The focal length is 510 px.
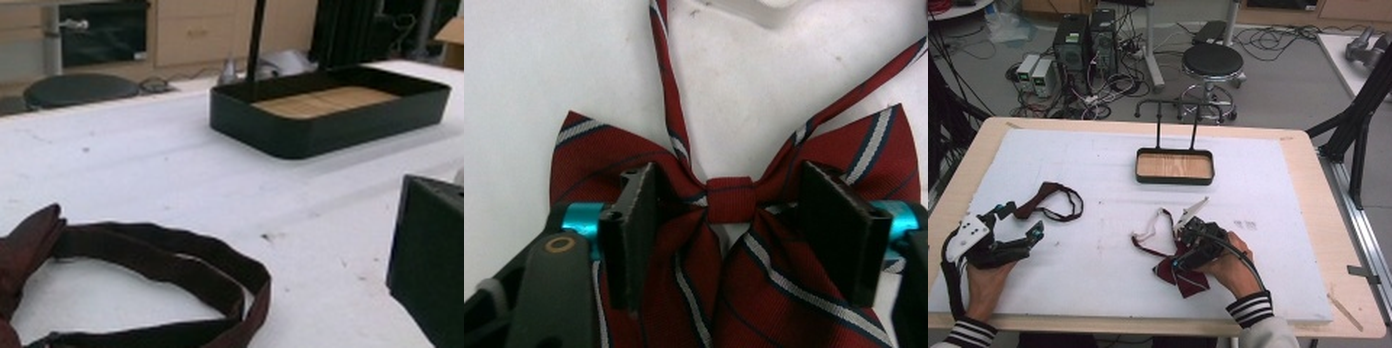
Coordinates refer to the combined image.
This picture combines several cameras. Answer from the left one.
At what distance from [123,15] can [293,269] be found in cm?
255.5

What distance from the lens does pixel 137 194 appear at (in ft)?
0.978

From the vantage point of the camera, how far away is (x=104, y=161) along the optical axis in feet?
1.107

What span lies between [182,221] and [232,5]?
287.4cm

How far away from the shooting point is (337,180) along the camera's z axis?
13.58 inches

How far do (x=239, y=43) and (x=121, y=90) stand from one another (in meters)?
1.881

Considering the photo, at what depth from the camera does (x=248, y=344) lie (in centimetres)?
19.4

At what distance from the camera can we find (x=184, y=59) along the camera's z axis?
114.11 inches

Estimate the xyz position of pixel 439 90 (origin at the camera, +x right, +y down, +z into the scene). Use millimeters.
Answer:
(167, -69, 460)

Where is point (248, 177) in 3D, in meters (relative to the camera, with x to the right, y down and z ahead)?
(0.009, 0.002, 0.334)

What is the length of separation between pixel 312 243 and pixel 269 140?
0.396 feet

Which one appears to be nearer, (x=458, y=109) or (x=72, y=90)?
(x=458, y=109)

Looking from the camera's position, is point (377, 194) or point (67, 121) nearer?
point (377, 194)

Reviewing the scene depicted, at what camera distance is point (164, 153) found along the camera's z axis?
35.8 cm

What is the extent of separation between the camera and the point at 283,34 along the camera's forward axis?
3.139m

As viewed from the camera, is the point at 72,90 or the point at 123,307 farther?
the point at 72,90

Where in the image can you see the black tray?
[333,111]

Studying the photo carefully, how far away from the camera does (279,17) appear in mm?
3068
